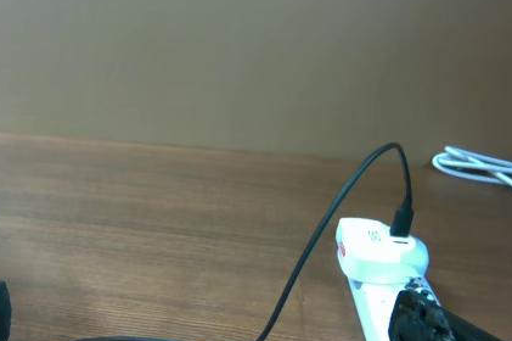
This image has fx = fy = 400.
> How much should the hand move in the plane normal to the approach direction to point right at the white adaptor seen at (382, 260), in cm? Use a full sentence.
The sideways and vertical offset from the gripper's axis to the white adaptor seen at (382, 260) is 14.8 centimetres to the right and 13.6 centimetres down.
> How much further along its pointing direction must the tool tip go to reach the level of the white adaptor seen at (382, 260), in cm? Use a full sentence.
The approach-axis offset between the TCP and the white adaptor seen at (382, 260) is 19.1 centimetres.
